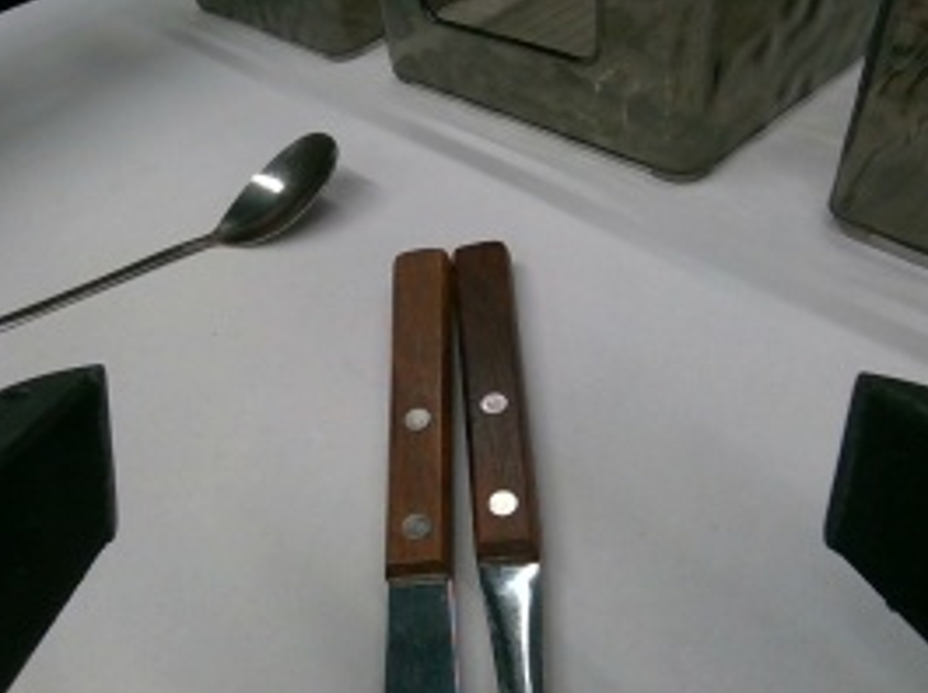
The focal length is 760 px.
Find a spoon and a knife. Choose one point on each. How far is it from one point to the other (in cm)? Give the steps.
Spoon: pixel (274, 197), depth ≈ 24.8 cm
Knife: pixel (421, 687), depth ≈ 13.6 cm
Gap in the image plane ≈ 11.6 cm
Depth gap = 24.8 - 13.6 = 11.2 cm
Distance = sqrt(gap in the image plane^2 + depth gap^2) = sqrt(11.6^2 + 11.2^2) = 16.1 cm
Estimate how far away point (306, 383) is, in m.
0.204
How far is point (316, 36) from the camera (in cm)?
35.0
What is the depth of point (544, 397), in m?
0.184
